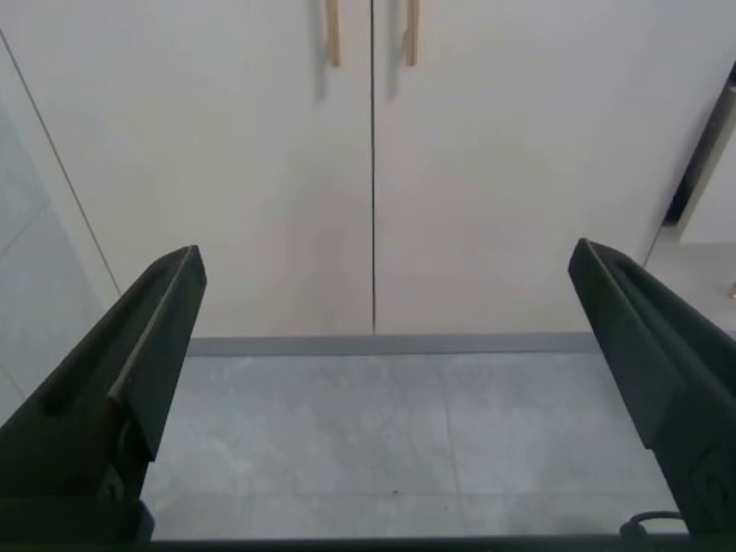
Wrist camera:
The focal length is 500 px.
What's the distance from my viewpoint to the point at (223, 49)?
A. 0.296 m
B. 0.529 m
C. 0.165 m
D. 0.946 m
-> B
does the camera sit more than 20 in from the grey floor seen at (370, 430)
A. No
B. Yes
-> B
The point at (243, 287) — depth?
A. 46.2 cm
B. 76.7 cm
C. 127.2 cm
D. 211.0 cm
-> B
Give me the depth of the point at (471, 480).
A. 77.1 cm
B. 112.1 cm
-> A
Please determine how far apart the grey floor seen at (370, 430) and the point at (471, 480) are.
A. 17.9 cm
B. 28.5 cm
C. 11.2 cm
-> A
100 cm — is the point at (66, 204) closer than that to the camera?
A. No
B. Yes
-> B
